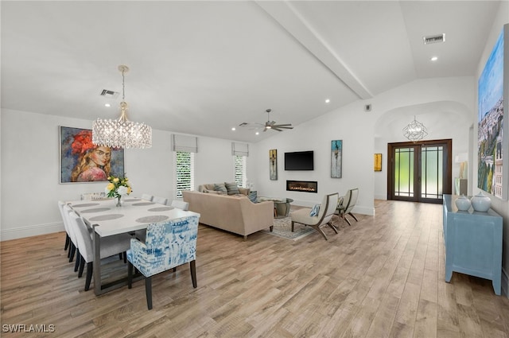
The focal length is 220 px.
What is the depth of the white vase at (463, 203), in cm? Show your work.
Opposite edges: (462, 194), (462, 211)
Actual size ~ 21.3 cm
Size in pixels = 211 - 194 = 17 px
Distance = focal length * actual size / size in pixels = 220 * 21.3 / 17 = 275.6 cm
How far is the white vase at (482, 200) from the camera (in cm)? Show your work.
Opposite edges: (480, 191), (480, 212)
Actual size ~ 25.2 cm
Size in pixels = 212 - 191 = 21 px
Distance = focal length * actual size / size in pixels = 220 * 25.2 / 21 = 264.0 cm
